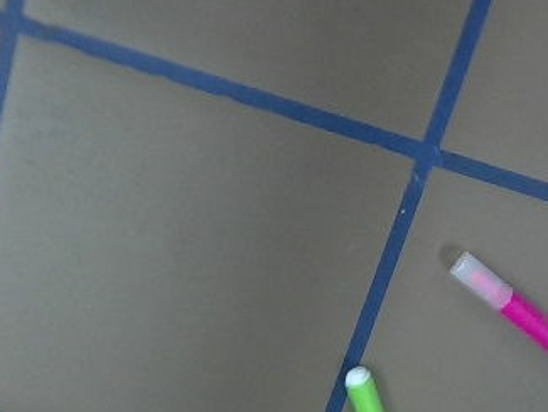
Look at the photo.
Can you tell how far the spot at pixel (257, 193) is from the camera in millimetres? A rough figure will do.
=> About 449 mm from the camera.
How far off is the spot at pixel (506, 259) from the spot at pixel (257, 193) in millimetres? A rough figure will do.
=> They're about 148 mm apart.
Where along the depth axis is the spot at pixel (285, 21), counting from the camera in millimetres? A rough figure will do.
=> 427 mm.
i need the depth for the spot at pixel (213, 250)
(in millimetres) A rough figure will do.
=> The depth is 458 mm.
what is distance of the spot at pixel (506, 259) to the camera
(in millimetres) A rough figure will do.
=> Roughly 445 mm.
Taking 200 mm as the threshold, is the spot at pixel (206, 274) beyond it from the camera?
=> yes
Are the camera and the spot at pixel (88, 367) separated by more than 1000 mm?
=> no
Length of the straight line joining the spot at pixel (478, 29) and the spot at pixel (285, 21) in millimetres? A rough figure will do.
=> The distance is about 102 mm.
